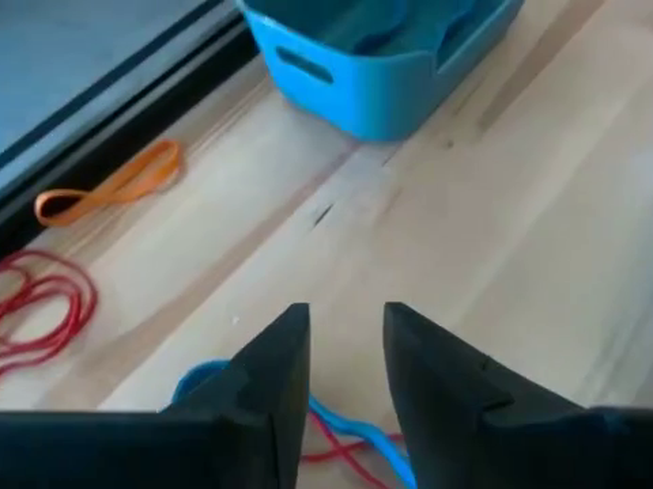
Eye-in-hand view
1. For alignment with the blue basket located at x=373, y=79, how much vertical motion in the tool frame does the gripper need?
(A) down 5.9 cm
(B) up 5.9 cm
B
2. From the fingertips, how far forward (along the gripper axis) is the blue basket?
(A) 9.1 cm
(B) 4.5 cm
A
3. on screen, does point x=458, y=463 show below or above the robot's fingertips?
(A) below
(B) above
A
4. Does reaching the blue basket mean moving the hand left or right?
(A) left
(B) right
B
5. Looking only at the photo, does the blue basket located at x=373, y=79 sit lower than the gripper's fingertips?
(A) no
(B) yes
A
